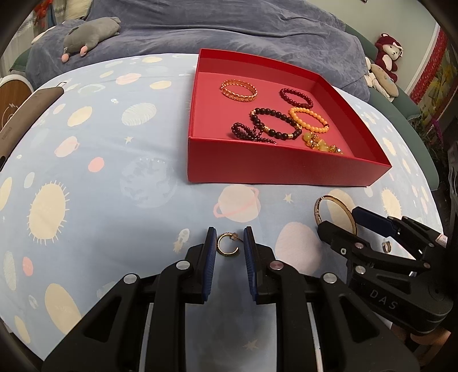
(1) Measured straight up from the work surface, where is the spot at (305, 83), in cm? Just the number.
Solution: 2
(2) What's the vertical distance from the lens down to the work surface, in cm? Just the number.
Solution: 13
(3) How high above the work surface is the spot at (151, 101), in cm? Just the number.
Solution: 0
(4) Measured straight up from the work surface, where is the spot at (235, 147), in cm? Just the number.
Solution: 5
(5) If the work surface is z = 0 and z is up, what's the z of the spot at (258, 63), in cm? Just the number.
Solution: 3
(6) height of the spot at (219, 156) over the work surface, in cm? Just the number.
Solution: 4
